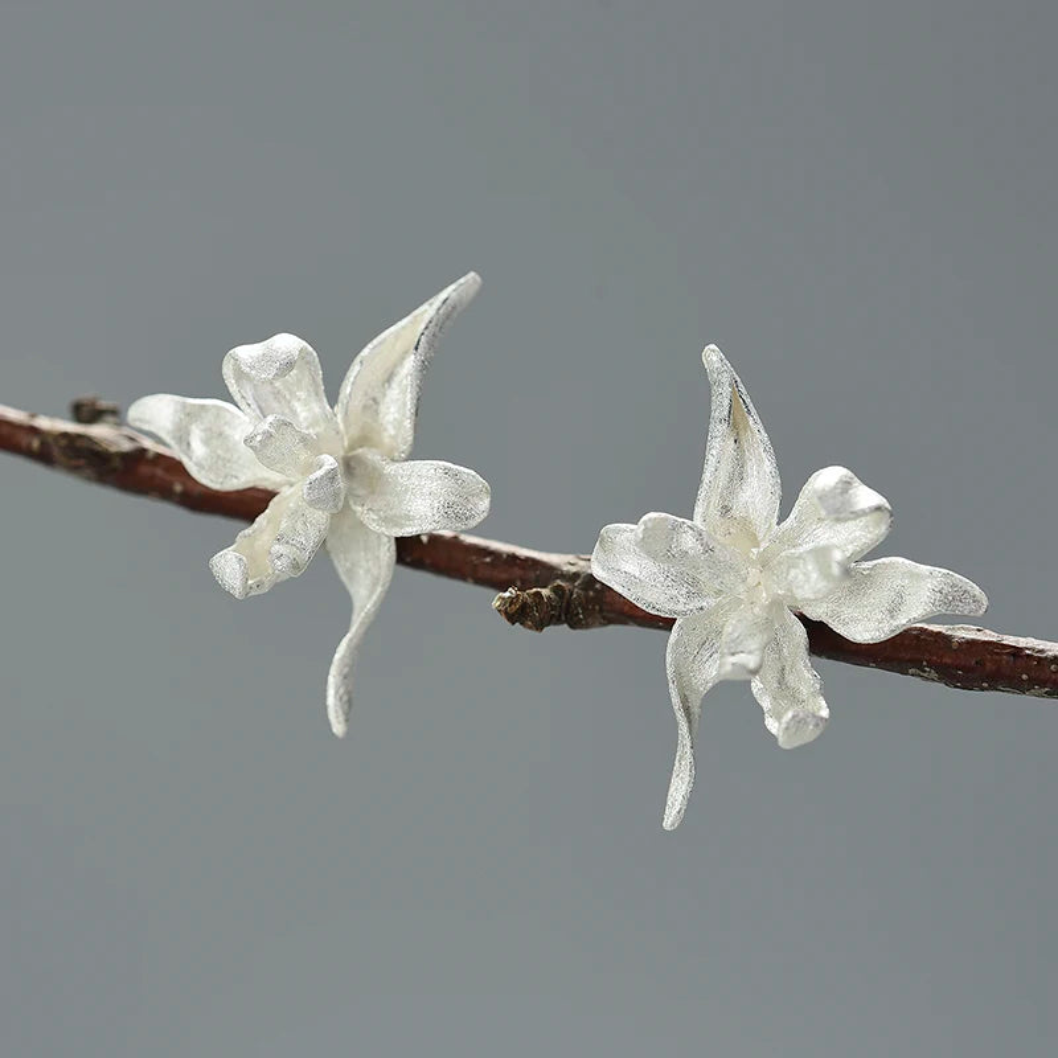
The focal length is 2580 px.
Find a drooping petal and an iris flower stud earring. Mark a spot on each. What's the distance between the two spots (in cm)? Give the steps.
Drooping petal: at (366, 595), depth ≈ 14.4 cm
Iris flower stud earring: at (766, 579), depth ≈ 13.2 cm
Gap in the image plane ≈ 2.1 cm
Depth gap = 14.4 − 13.2 = 1.2 cm
Straight-line distance = √(gap in the image plane² + depth gap²) = √(2.1² + 1.2²) = 2.4 cm
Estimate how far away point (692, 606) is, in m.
0.13
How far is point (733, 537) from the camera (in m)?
0.13
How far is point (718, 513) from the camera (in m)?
0.13
